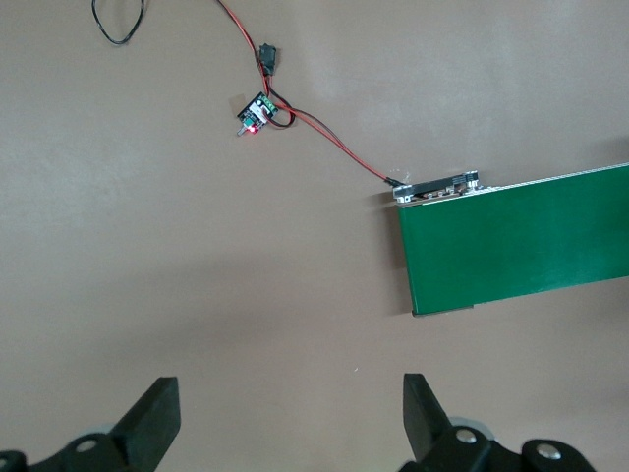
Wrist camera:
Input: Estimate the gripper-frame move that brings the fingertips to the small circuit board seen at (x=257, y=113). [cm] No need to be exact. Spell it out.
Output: left: eight centimetres, up: twenty-one centimetres, forward: thirty-nine centimetres
